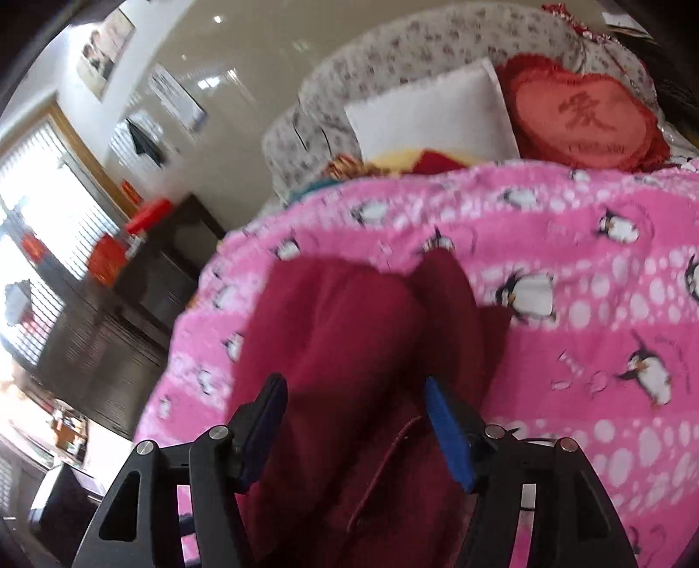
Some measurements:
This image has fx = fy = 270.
Seen from the camera, the spot at pixel <536, 296> lies at a depth of 0.170 meters.
Taking depth into account, the spot at pixel <374, 226> and the spot at pixel <536, 296> are 0.212 meters apart.
The extra depth of the spot at pixel <334, 161> over the spot at pixel <508, 271> is 0.462 meters.
The 3D distance between the spot at pixel <334, 161> and the spot at pixel <556, 201> comes to 0.597 meters.
